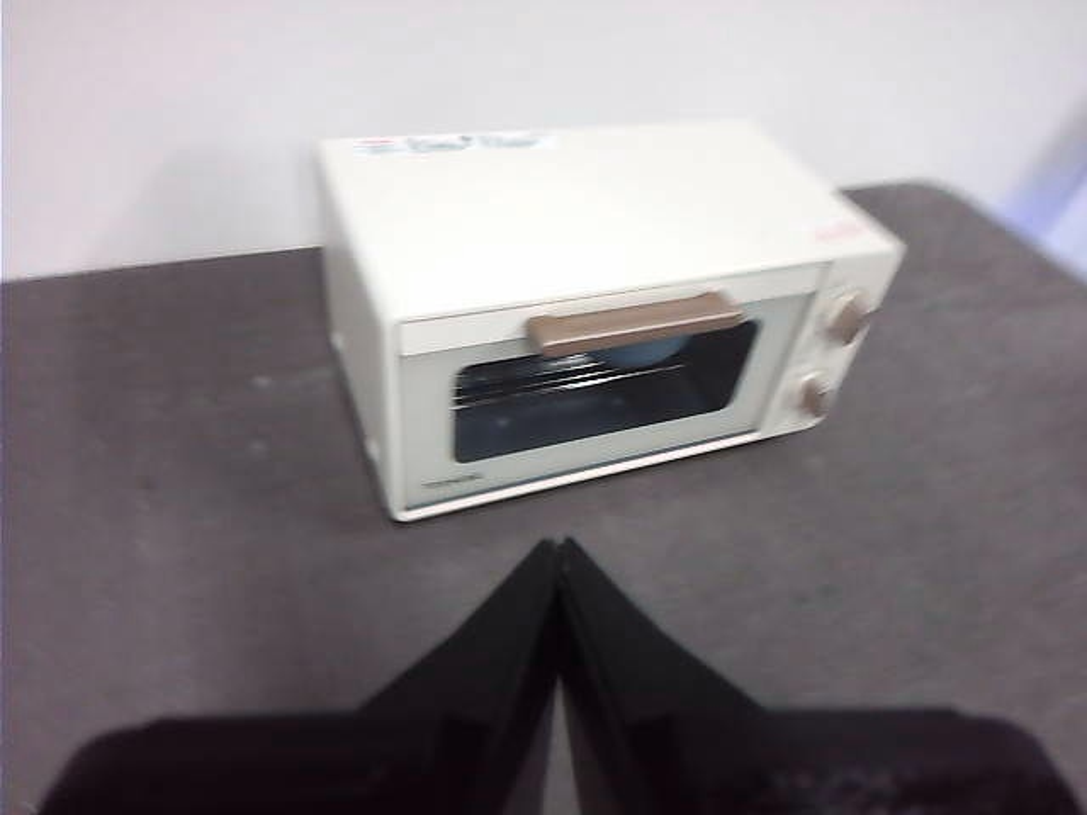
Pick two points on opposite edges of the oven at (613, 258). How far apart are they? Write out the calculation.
Actual span ≈ 26.0 cm
Endpoints: (602, 127), (633, 469)
Apparent span = sqrt((633 - 602)^2 + (469 - 127)^2) = 343 px
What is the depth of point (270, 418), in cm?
60.9
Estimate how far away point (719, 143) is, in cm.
60.1
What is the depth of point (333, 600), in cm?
50.3
